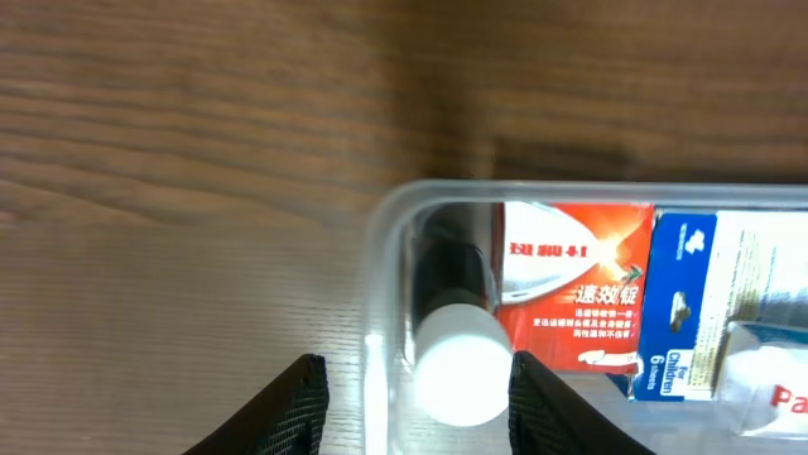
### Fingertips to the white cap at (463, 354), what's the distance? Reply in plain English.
It measures 2.9 cm.

